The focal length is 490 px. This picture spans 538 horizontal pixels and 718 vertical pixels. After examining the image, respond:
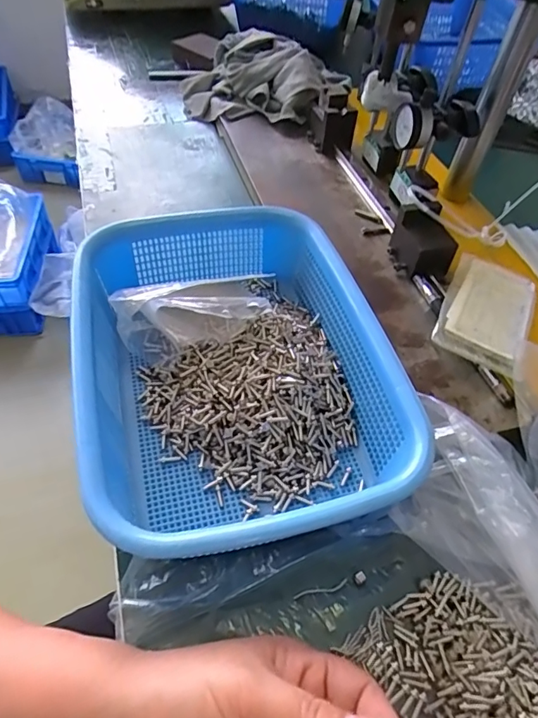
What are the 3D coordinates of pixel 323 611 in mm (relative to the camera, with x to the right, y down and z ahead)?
(33, 155, 299)

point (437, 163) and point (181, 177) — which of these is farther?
point (181, 177)

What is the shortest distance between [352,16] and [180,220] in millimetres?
390

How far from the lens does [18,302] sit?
4.546 ft

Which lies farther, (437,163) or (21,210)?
(21,210)

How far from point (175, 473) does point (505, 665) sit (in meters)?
0.231

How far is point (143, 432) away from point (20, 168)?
6.855ft

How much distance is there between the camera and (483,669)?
0.893ft

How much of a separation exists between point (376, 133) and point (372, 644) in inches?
19.92

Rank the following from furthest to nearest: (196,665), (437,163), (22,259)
(22,259) > (437,163) > (196,665)

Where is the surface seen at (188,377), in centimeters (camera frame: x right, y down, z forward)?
(-6.4, 1.5, 38.4)

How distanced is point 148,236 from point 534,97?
2.108ft

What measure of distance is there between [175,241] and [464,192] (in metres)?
0.336

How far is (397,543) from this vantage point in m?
0.313

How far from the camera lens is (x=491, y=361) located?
0.377 metres

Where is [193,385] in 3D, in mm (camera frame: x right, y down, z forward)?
(-58, 21, 376)

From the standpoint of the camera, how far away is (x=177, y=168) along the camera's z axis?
0.611m

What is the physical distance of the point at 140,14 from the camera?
90.7 centimetres

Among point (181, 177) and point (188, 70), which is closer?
point (181, 177)

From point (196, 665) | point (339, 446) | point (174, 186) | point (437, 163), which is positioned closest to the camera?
point (196, 665)

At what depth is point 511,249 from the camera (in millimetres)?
497

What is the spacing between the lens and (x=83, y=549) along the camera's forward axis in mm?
1015

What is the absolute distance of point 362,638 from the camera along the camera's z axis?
28.5cm
